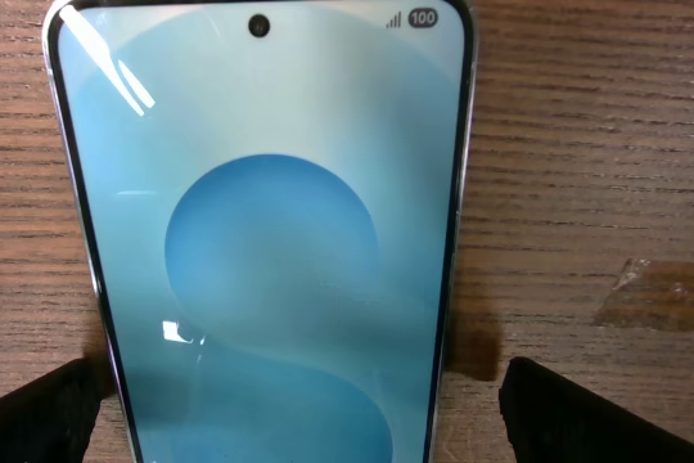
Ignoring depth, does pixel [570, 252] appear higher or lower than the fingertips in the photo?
In the photo, pixel [570, 252] appears higher than the fingertips.
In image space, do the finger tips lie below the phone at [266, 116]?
Yes.
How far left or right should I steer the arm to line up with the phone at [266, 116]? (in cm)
Just about 0.5 centimetres left.
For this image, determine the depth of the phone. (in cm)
It's about 7.3 centimetres away.
